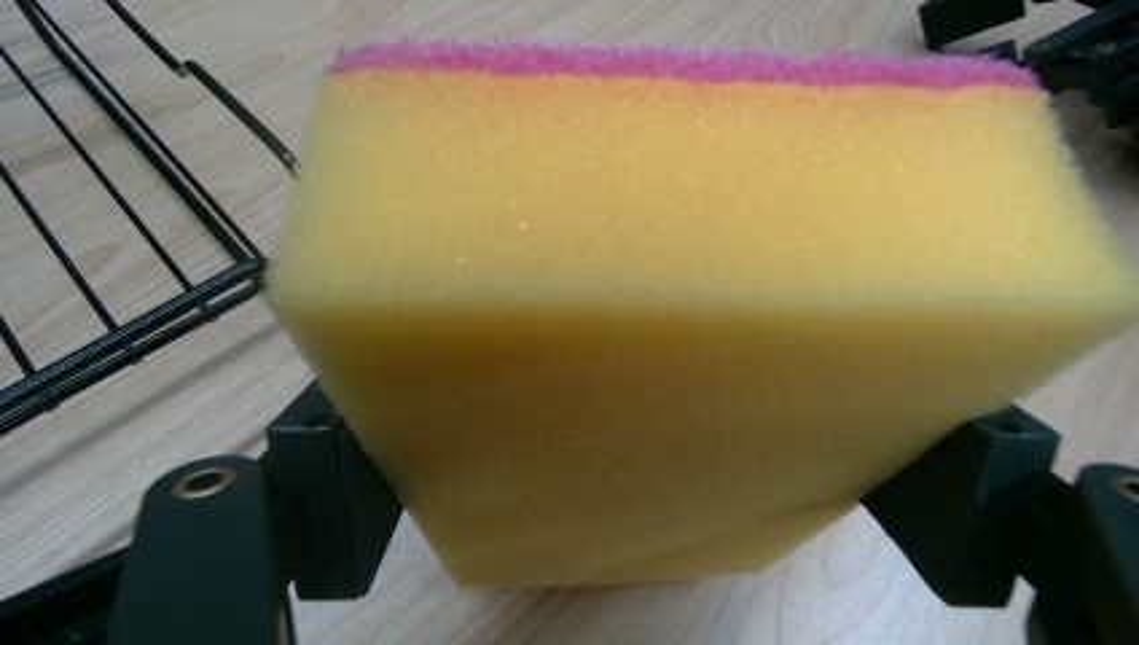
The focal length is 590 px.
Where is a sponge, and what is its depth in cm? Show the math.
Position in the image: (699, 307)
Opposite edges: (274, 308), (1106, 333)
Size in pixels = √((1106 − 274)² + (333 − 308)²) = 832 px
Physical size ≈ 5.8 cm
Depth = focal length × physical size ÷ size in pixels = 590 × 5.8 ÷ 832 = 4.1 cm
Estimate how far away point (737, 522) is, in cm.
8.6
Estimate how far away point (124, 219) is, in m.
0.19
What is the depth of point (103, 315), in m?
0.16
